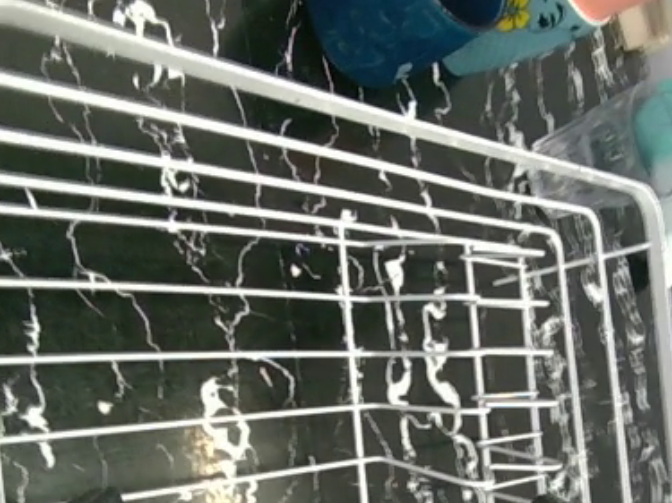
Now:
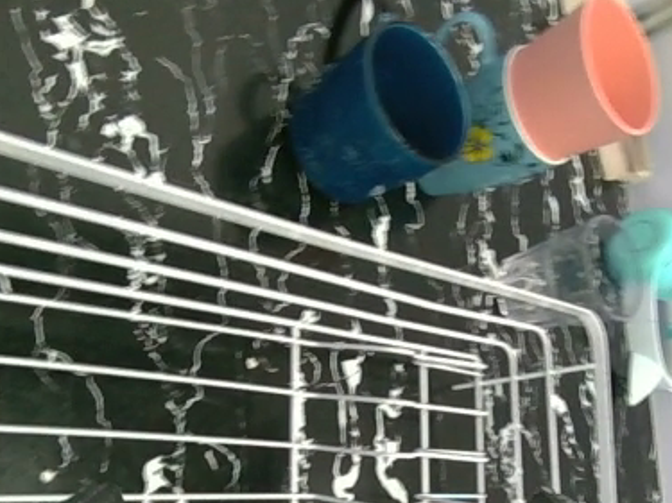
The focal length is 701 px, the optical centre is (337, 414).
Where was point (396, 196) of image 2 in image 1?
[422, 78]
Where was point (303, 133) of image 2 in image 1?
[328, 6]
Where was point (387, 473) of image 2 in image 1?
[438, 377]
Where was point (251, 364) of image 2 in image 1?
[295, 271]
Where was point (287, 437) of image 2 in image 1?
[341, 346]
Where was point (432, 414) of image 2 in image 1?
[479, 311]
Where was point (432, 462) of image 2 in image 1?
[483, 361]
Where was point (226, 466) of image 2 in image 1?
[282, 381]
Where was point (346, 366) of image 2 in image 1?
[389, 266]
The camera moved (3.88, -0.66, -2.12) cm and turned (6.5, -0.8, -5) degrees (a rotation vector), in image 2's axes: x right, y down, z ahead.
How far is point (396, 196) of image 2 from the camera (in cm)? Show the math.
In image 1: (422, 78)
Lens distortion: small
Without the rotation = (422, 78) rotated by (-6.5, 0.8, 5) degrees = (452, 179)
Shift in x = 452 - 396 = 56 px
Pixels from centre = 452 - 337 = 115 px
Depth = (focal length * move right - pixels from centre * move ahead) / shift = (701 * 3.88 - 115 * (-2.12)) / 56 = (2719.88 - (-243.8)) / 56 = 2963.68 / 56 = 52.9 cm
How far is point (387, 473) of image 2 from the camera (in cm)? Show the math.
In image 1: (438, 377)
Lens distortion: small
Without the rotation = (438, 377) rotated by (-6.5, 0.8, 5) degrees = (448, 466)
Shift in x = 448 - 387 = 61 px
Pixels from centre = 448 - 337 = 111 px
Depth = (focal length * move right - pixels from centre * move ahead) / shift = (701 * 3.88 - 111 * (-2.12)) / 61 = (2719.88 - (-235.32)) / 61 = 2955.2 / 61 = 48.4 cm
